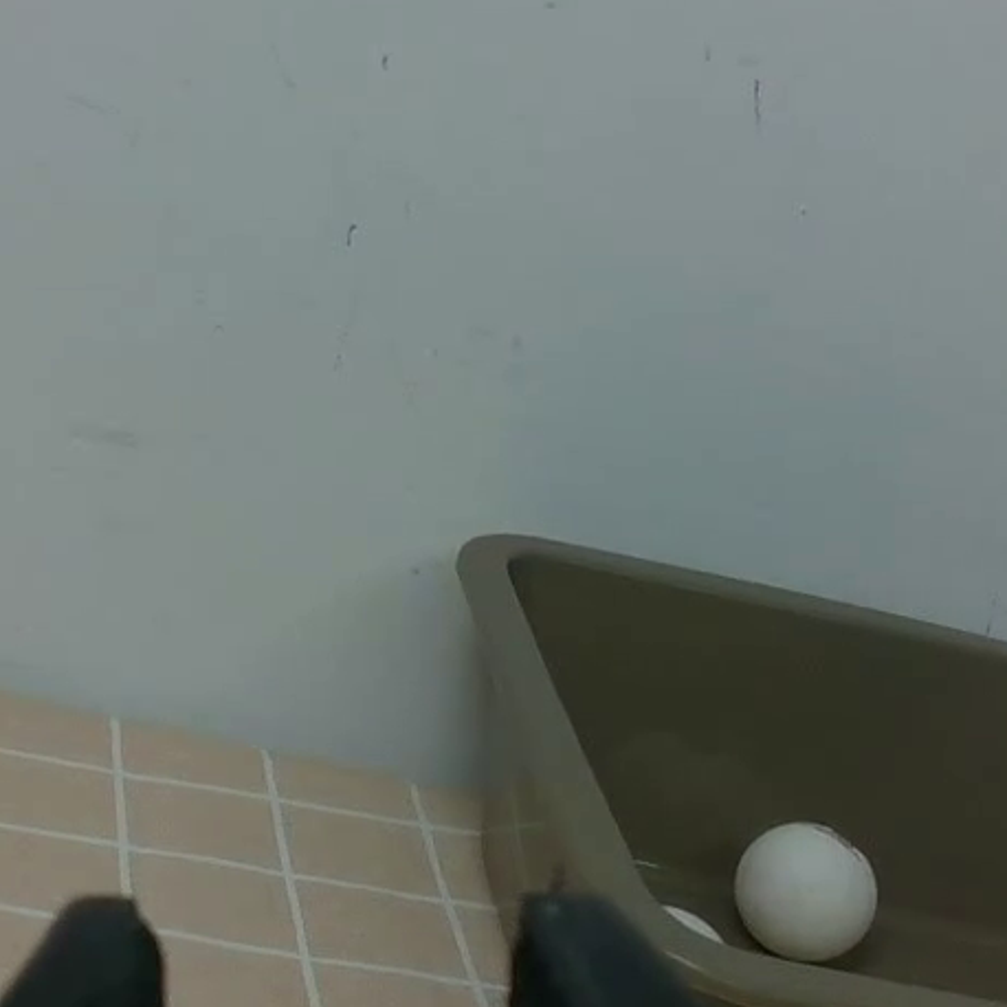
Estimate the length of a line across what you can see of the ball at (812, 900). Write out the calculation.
Physical size: about 4.0 cm
Edges: (754, 842), (855, 943)
Size in the image = sqrt((855 - 754)^2 + (943 - 842)^2) = 143 px
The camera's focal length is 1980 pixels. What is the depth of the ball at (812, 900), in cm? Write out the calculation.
Distance from the camera = focal length * physical size / size in the image = 1980 * 4.0 / 143 = 55.4 cm
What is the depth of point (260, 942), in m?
0.526
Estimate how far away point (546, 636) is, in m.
0.592
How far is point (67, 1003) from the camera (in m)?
0.099
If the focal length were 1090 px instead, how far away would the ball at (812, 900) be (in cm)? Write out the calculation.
Distance from the camera = focal length * physical size / size in the image = 1090 * 4.0 / 143 = 30.5 cm
